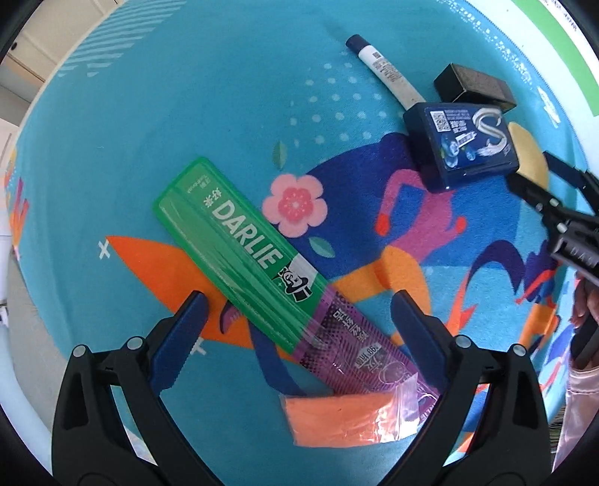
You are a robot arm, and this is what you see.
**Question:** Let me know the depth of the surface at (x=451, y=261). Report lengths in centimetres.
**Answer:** ~12 centimetres

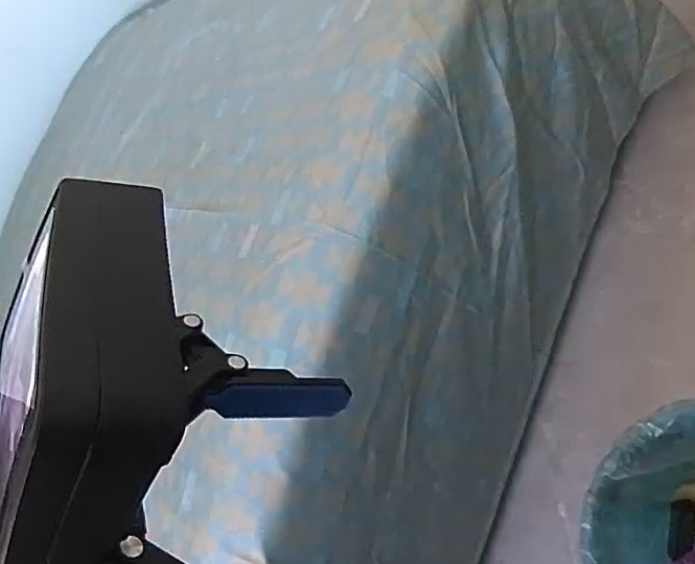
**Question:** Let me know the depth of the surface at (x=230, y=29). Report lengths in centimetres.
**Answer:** ~105 centimetres

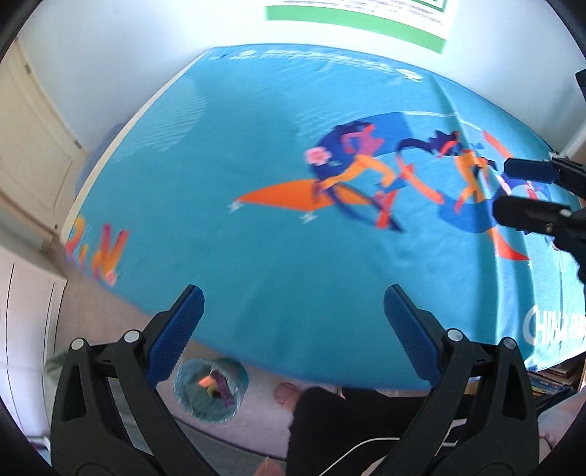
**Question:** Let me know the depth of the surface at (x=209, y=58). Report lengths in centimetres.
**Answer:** ~47 centimetres

